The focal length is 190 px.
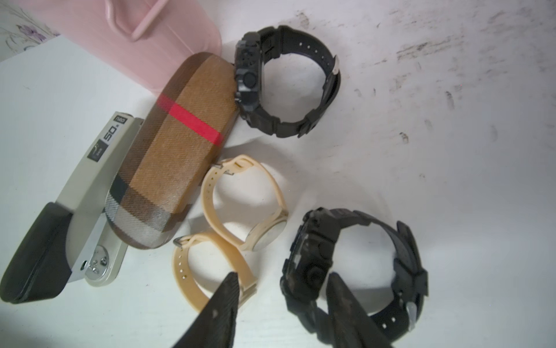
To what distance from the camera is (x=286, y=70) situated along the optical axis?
0.572ft

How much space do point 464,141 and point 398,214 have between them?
6.5 cm

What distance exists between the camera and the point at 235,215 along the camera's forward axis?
166mm

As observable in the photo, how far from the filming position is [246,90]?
0.420ft

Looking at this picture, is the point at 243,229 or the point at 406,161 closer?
the point at 406,161

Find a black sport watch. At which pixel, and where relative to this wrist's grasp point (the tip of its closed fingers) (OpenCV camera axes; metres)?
(310, 264), offset (0.015, -0.006, 0.007)

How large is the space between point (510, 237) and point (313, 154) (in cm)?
13.3

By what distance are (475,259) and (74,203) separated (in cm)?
28.1

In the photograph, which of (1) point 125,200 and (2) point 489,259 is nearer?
(2) point 489,259

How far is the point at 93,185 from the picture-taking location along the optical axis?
0.150 m

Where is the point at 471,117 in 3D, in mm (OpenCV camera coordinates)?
(134, -36, 136)

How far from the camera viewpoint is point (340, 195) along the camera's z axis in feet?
0.488

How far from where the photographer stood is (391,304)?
0.125m

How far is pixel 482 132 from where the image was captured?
133 mm

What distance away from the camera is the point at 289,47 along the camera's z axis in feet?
0.518

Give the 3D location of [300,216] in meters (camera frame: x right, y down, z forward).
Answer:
(0.016, 0.032, 0.154)

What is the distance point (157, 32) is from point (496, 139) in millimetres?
241
